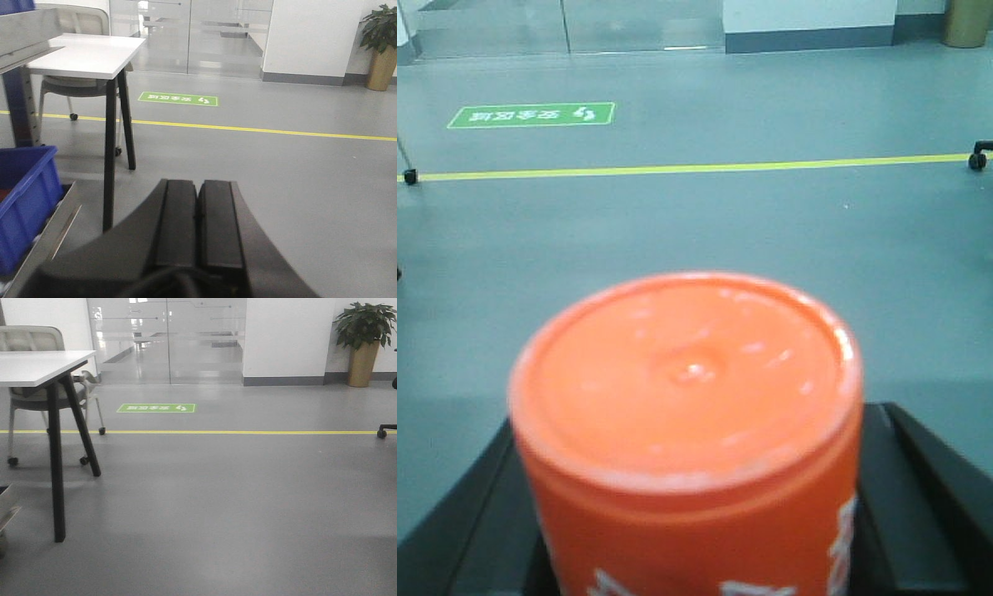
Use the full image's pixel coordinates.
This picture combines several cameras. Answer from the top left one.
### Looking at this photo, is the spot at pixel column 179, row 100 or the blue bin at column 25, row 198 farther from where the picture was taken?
the spot at pixel column 179, row 100

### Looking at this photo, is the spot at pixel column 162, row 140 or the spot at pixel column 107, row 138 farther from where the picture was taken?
the spot at pixel column 162, row 140

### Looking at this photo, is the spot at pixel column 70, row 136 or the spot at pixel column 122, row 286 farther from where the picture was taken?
the spot at pixel column 70, row 136

